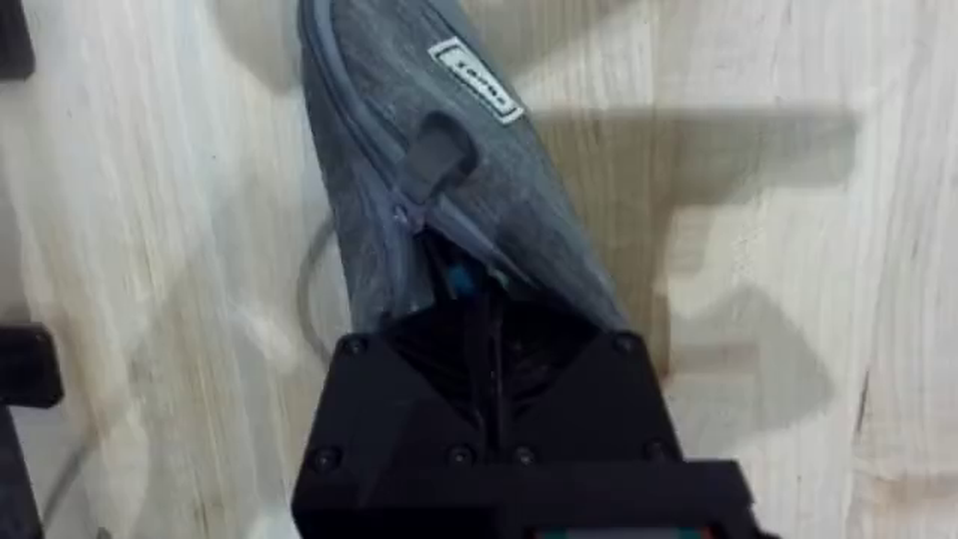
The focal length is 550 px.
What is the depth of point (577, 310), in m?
0.176
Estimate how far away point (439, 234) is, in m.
0.181
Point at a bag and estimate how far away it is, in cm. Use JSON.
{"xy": [437, 165], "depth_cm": 16.8}
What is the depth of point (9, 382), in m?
0.297
